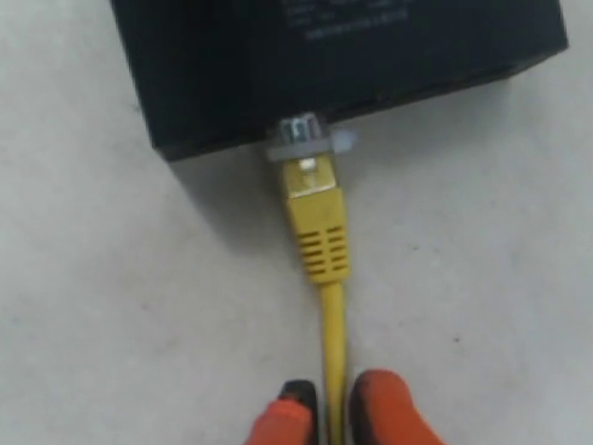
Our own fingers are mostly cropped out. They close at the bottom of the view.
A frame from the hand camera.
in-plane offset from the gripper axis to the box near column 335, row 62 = Left by 0.1 centimeters, up by 7.0 centimeters.
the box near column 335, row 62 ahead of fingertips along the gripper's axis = 1.0 centimeters.
